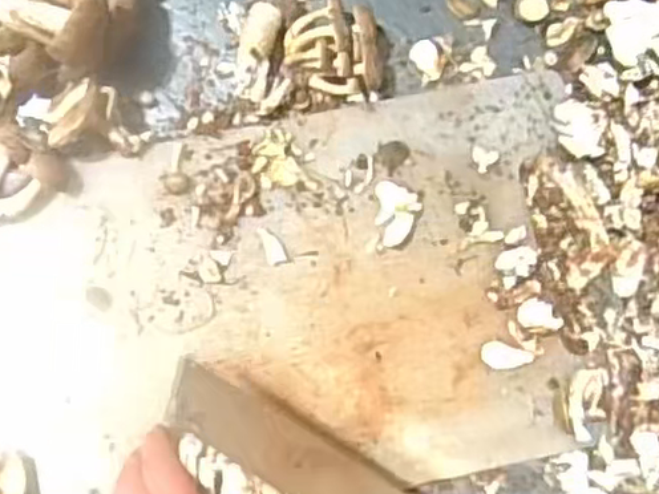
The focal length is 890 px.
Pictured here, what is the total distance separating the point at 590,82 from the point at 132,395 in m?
0.379

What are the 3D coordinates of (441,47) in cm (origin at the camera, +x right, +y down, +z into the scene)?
(7.9, -14.1, 63.2)

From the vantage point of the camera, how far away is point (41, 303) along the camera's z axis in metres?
0.558

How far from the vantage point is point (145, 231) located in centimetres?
57.5

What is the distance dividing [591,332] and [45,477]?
36.4cm

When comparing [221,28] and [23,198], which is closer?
[23,198]

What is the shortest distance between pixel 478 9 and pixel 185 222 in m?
0.261

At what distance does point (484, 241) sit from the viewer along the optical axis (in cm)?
60.0

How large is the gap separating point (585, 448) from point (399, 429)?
0.392 feet

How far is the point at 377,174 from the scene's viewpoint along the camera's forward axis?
23.73 inches

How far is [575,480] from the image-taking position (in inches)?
23.13

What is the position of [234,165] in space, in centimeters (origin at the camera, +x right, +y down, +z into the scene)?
(-6.4, -5.5, 58.9)

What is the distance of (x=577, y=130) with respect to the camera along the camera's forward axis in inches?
24.05

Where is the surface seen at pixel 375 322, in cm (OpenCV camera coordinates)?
(3.0, 4.9, 58.6)

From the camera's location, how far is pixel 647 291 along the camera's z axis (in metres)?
0.558

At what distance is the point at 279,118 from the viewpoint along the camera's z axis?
0.601 m

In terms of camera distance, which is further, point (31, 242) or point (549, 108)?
point (549, 108)

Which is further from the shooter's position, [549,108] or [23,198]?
[549,108]

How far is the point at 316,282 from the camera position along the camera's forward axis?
0.586 meters

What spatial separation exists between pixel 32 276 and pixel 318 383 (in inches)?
7.75
